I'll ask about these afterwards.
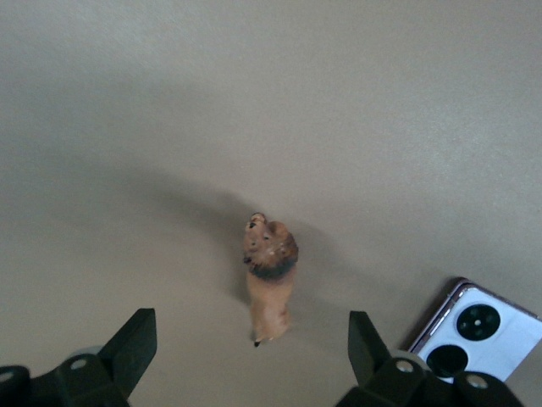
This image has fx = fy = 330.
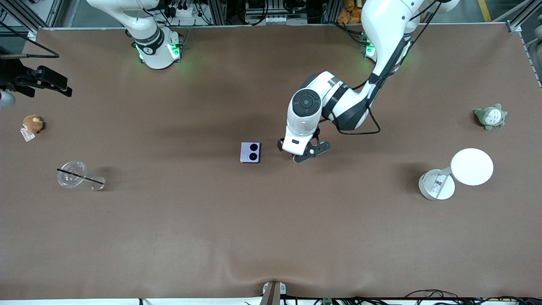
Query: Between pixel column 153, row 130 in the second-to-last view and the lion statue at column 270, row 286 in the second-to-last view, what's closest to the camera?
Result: lion statue at column 270, row 286 in the second-to-last view
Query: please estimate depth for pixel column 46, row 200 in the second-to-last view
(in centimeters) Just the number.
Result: 25.1
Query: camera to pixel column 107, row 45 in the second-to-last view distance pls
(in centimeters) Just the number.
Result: 22.2
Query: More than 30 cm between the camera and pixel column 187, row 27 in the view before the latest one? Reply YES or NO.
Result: NO
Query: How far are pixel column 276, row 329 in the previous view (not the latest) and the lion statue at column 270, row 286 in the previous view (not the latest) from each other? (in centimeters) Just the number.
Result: 3.7
